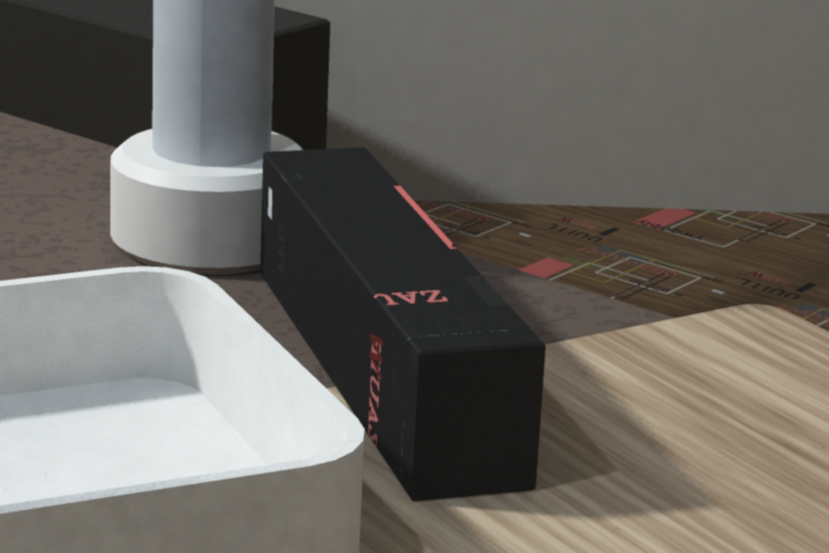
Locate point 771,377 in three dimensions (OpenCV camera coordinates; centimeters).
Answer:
(11.2, 3.1, 73.0)

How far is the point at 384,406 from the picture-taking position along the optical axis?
65.4cm

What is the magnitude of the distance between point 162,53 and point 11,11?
6.942 ft

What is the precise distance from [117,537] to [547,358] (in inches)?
8.67

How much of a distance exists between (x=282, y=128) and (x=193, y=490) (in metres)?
2.263

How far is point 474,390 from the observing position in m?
0.628

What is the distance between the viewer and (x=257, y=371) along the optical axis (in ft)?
2.114

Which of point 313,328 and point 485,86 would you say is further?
point 485,86

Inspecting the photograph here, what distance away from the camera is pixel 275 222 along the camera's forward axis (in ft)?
2.519

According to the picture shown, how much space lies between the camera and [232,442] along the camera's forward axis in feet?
2.159

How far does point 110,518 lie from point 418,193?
279.3 cm

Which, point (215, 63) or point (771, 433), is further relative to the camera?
point (215, 63)

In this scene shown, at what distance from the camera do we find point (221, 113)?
785mm

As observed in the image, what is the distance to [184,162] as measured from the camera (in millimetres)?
792

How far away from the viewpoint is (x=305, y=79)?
9.233ft

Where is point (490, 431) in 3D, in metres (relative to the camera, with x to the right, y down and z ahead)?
(0.021, 0.042, 0.633)

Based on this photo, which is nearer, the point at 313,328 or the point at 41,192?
the point at 313,328
